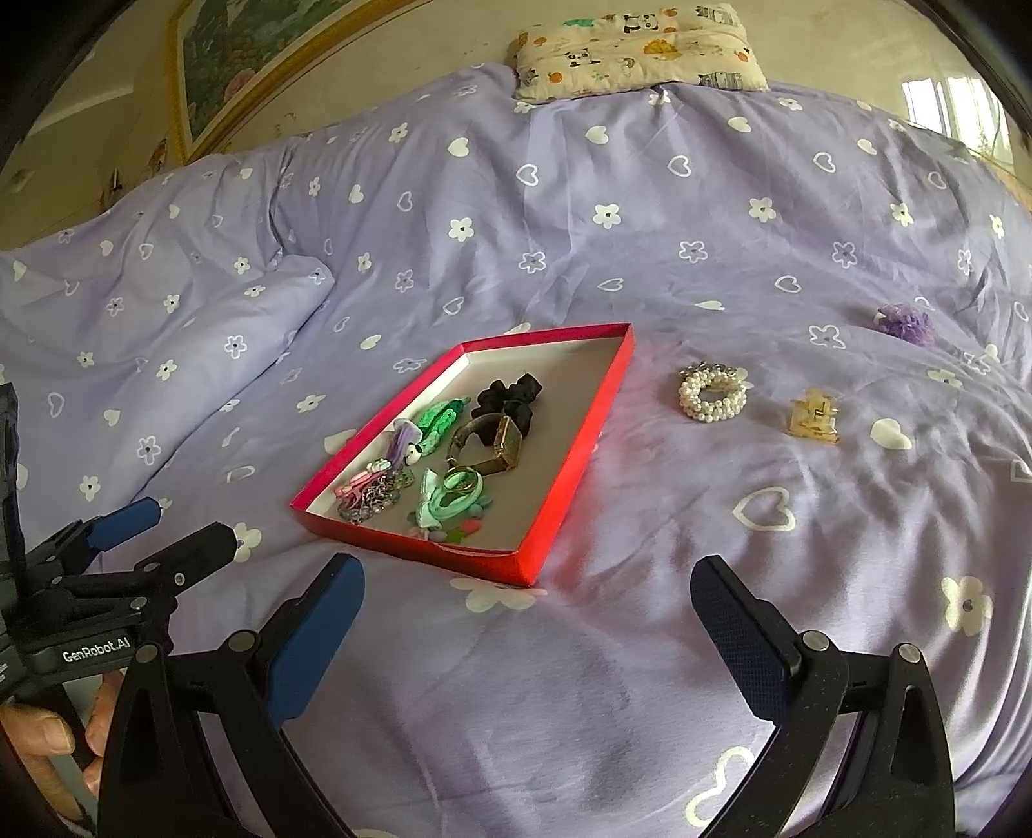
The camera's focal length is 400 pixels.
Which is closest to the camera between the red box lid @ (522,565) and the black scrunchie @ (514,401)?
The red box lid

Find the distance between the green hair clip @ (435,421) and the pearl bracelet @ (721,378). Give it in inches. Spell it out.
Ten inches

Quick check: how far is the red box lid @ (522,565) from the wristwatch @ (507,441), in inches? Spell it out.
Four inches

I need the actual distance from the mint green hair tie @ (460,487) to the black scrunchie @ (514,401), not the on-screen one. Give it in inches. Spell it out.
Four inches

